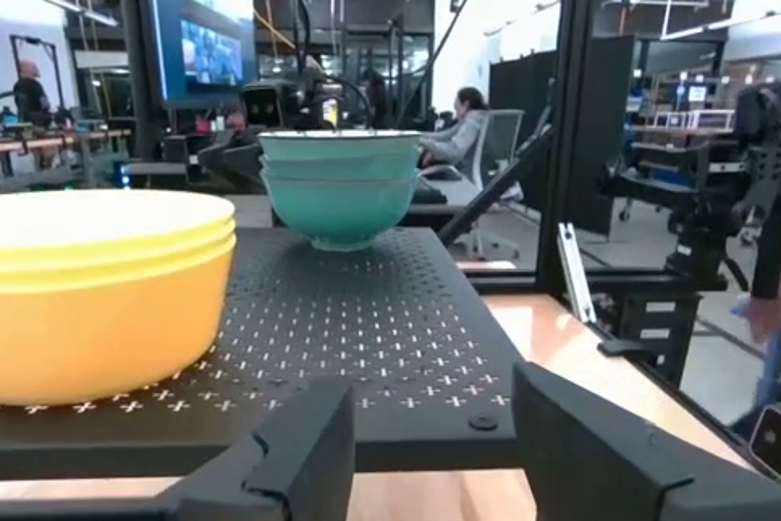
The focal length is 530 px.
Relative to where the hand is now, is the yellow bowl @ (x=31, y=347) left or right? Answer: left
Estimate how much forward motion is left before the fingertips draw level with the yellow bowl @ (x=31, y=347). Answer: 5.2 cm
